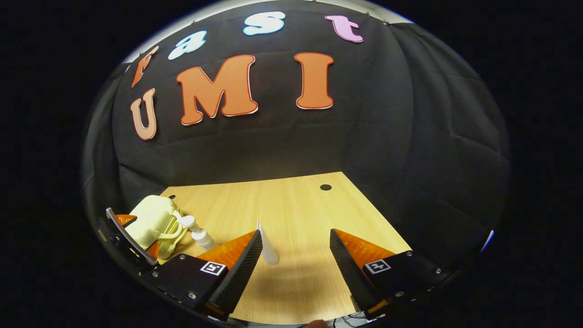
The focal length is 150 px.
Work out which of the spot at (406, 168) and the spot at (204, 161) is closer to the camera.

the spot at (406, 168)

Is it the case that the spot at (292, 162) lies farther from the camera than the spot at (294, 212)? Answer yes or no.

yes

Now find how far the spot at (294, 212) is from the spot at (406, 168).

about 54.3 cm

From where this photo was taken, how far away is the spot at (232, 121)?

about 53.3 cm

